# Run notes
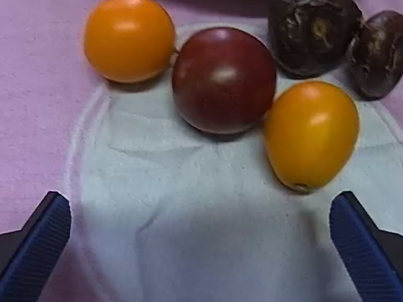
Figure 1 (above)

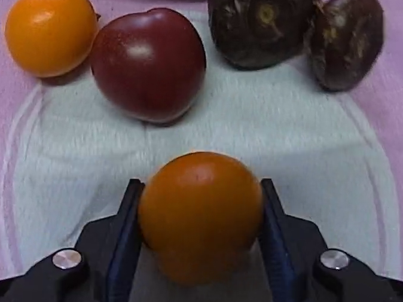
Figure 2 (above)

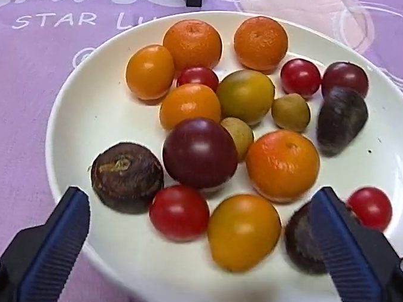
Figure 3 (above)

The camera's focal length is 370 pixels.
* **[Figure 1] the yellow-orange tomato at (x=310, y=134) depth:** 123 millimetres
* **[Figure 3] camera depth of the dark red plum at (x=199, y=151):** 191 millimetres
